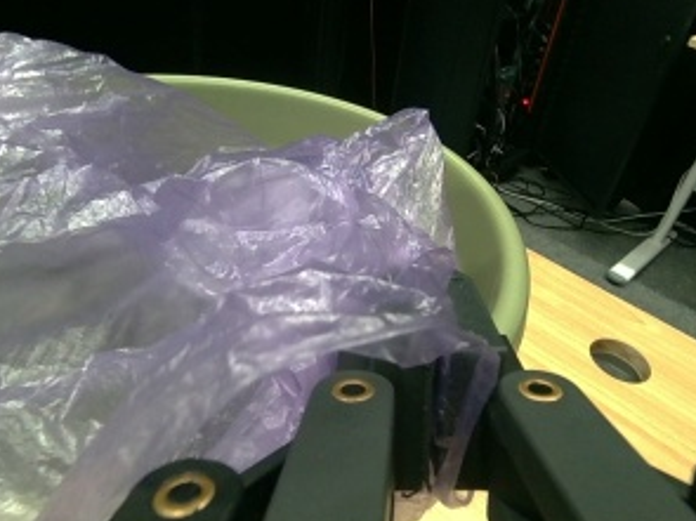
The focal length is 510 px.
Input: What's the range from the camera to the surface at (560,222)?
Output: about 1.89 metres
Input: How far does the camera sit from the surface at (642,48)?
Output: about 1.46 metres
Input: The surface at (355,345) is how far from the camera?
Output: about 0.09 metres
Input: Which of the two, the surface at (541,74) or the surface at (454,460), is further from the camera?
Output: the surface at (541,74)
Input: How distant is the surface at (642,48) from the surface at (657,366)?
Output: about 1.41 metres
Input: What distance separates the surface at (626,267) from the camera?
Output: about 1.64 metres
